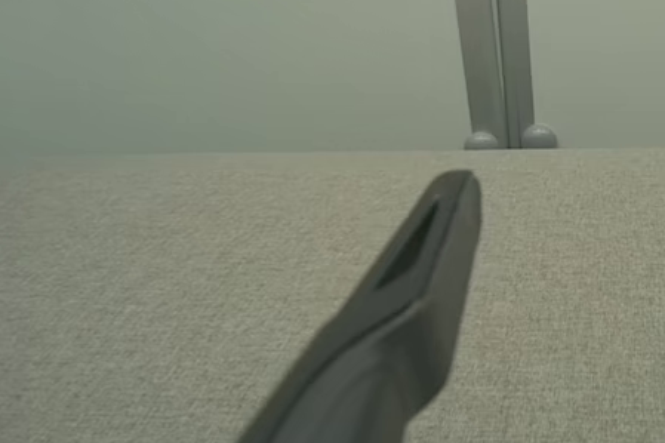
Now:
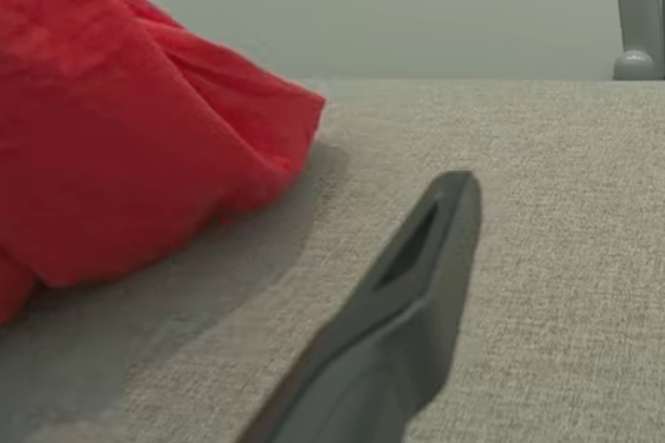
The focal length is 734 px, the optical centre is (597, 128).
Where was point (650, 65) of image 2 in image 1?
[495, 143]
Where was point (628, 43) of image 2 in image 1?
[476, 126]
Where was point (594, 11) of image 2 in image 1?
[448, 100]
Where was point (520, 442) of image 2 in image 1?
hidden
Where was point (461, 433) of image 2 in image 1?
hidden
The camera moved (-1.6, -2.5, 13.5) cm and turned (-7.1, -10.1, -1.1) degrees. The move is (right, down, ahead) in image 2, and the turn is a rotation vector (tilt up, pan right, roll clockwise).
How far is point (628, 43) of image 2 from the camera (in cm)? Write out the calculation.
In image 1: (476, 126)
Lens distortion: small
With the camera's turn undone = (476, 126) rotated by (7.1, 10.1, 1.1) degrees = (607, 34)
Disparity in x = 607 − 628 = -21 px
Pixels from centre = 607 − 597 = 10 px
Depth = (focal length × move right − pixels from centre × move ahead) ÷ disparity = (734 × (-1.6) − 10 × 13.5) ÷ (-21) = (-1174.4 − 135) ÷ (-21) = -1309.4 ÷ (-21) = 62.4 cm
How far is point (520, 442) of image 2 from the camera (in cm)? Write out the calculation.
In image 1: hidden, so can't triangulate
Depth by eye ≈ 17.6 cm
